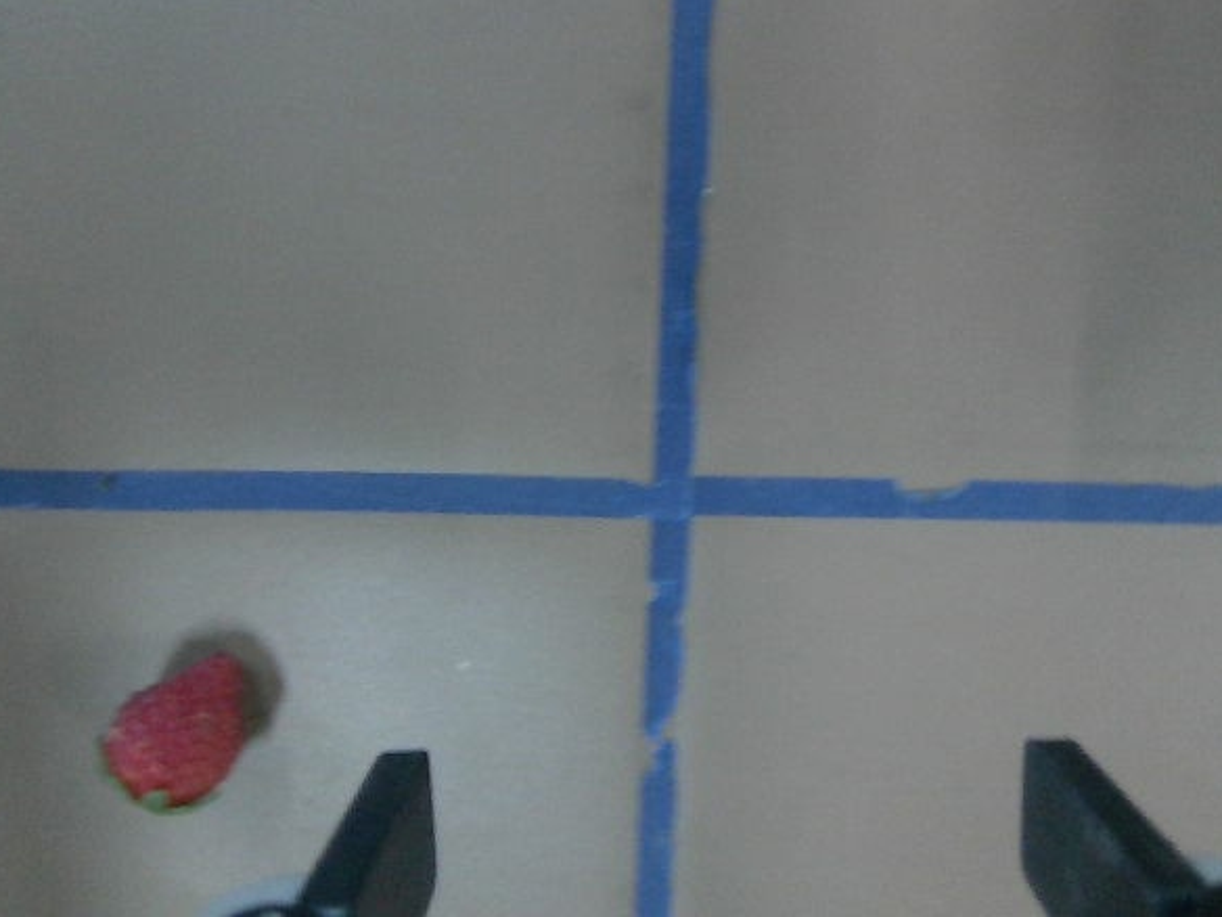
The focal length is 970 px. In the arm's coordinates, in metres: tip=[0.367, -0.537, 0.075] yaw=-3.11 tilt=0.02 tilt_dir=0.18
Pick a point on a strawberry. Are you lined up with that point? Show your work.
Strawberry: pixel (172, 748)
Where the gripper would land: (705, 616)
Gap right in the picture ≈ -0.123 m
Gap up in the picture ≈ -0.021 m
Picture right, in the arm's axes = (cos(yaw), sin(yaw)) = (cos(-3.11), sin(-3.11)) = (-1.000, -0.032)
Picture up, in the arm's axes = (-sin(yaw), cos(yaw)) = (0.032, -1.000)
Move = gap right × picture right + gap up × picture up = -0.123 × (-1.000, -0.032) + (-0.021) × (0.032, -1.000) = (0.122, 0.025) m
New position = tip + move = (0.367, -0.537) + (0.122, 0.025) = (0.489, -0.512) m
Distance to move = √(0.122² + 0.025²) = 0.125 m
Lined up (within 0.02 m)? 0.125 ≥ 0.02, so no
